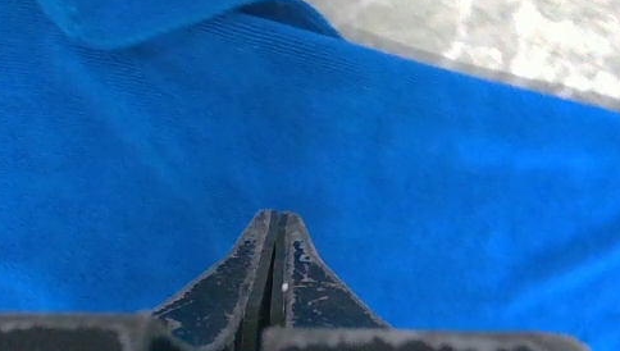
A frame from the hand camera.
point x=210, y=164 depth from viewpoint:
20.4 centimeters.
camera-to-point x=556, y=261 distance:
27.7 centimeters.
sensor-to-point x=138, y=156 distance:
19.4 centimeters.
dist point x=556, y=261 to point x=87, y=179:
22.2 centimeters.
